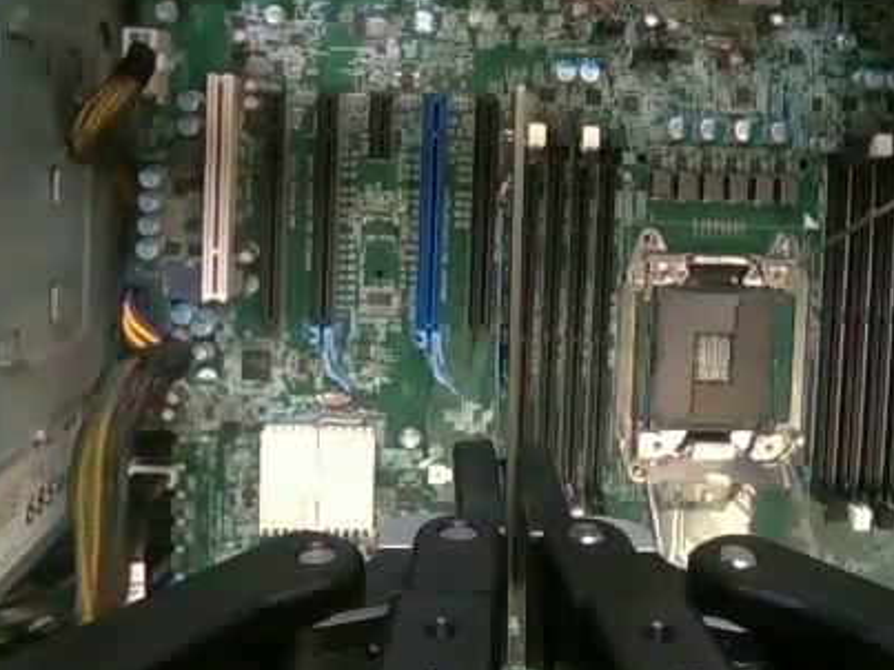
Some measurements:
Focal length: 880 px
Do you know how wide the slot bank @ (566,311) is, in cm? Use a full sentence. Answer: From the image, the width of the slot bank @ (566,311) is estimated at 3.6 cm.
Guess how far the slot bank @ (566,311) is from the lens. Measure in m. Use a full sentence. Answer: The slot bank @ (566,311) lies at roughly 0.347 m from the camera.
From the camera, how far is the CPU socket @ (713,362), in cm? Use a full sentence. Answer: From the lens, the CPU socket @ (713,362) is about 35.1 cm away.
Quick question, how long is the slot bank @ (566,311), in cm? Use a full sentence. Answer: A ruler laid along the slot bank @ (566,311) would read about 13.5 cm.
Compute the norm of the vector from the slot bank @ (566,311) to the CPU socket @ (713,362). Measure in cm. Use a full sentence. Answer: In the real scene, the slot bank @ (566,311) and the CPU socket @ (713,362) are separated by 6.4 cm, point to point.
